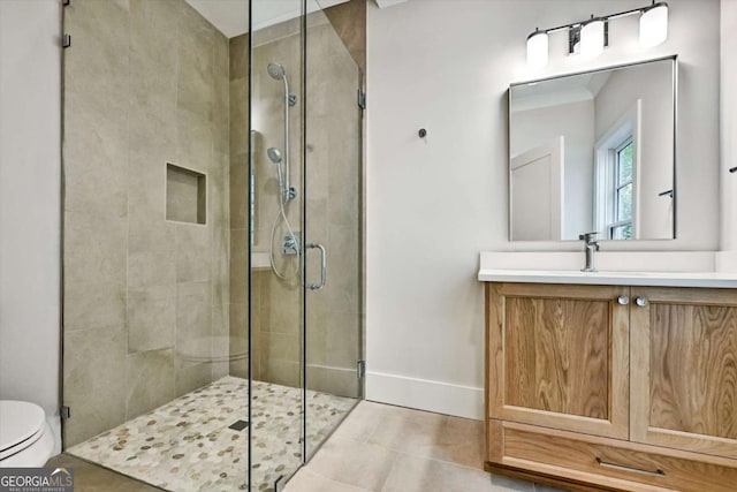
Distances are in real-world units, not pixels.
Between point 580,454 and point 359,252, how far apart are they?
4.78 ft

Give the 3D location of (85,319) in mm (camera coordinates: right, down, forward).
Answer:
(-1398, 364, 1588)

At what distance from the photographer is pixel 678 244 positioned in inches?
61.7

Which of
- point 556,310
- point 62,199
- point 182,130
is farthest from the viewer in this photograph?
point 182,130

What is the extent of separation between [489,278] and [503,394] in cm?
48

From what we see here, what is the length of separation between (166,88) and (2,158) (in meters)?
0.87

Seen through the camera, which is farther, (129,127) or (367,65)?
(367,65)

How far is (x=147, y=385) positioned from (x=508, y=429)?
1849 millimetres

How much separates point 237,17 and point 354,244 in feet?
4.72

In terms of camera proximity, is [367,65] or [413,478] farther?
[367,65]

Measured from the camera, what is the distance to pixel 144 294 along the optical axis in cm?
181

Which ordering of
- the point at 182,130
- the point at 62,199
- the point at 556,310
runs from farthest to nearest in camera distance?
1. the point at 182,130
2. the point at 62,199
3. the point at 556,310

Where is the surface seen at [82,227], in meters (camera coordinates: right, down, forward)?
(-1.41, -0.09, 1.58)

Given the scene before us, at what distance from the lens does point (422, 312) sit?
2.03 metres

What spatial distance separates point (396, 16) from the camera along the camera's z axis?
2.07 metres

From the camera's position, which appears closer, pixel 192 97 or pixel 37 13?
pixel 37 13

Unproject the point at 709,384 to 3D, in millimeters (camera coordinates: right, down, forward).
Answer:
(1175, 476, 1105)

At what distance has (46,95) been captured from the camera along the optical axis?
1.47 m

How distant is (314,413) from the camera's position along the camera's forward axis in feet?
5.37

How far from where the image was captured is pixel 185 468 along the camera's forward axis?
1.37m

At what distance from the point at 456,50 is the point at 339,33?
722 millimetres

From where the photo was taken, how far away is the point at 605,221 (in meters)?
1.68

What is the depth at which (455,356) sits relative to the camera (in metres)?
1.96
